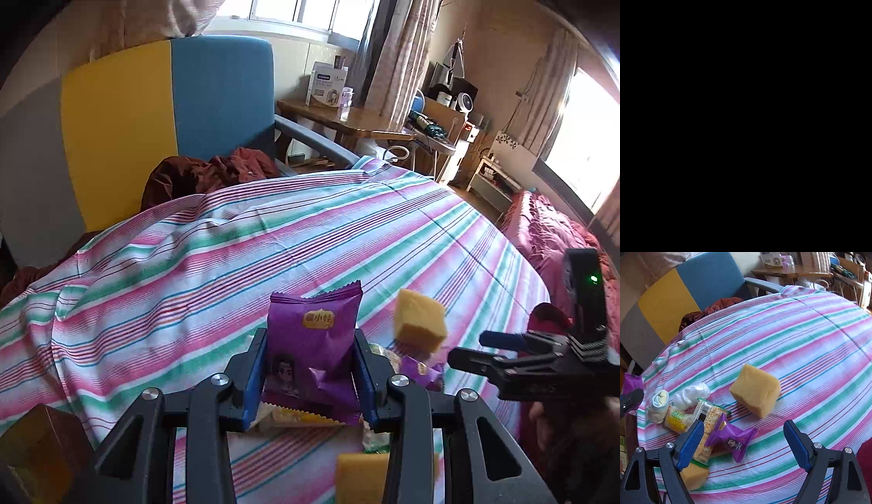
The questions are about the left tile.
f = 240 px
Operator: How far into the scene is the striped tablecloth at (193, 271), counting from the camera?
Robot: roughly 25.9 cm
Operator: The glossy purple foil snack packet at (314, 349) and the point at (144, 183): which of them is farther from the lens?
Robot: the point at (144, 183)
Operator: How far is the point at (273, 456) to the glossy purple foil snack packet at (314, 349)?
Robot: roughly 14.7 cm
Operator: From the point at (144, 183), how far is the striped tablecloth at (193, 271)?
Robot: roughly 59.1 cm
